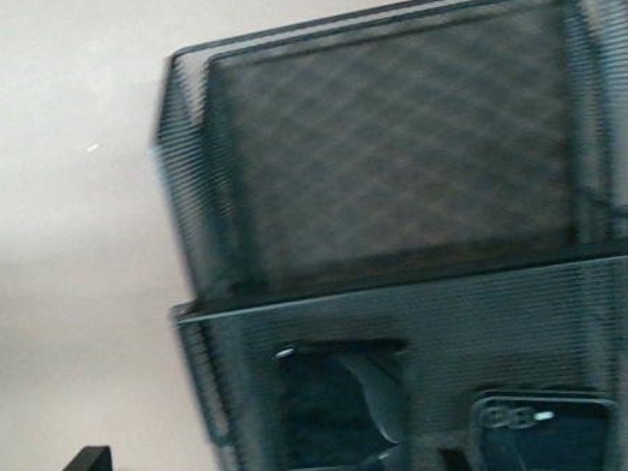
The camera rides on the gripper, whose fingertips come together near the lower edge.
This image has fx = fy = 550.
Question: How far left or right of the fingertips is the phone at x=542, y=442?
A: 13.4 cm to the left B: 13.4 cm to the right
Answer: B

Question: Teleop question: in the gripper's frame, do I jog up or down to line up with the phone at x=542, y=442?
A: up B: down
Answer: B

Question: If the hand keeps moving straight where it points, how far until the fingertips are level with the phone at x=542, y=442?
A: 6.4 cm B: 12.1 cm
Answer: B

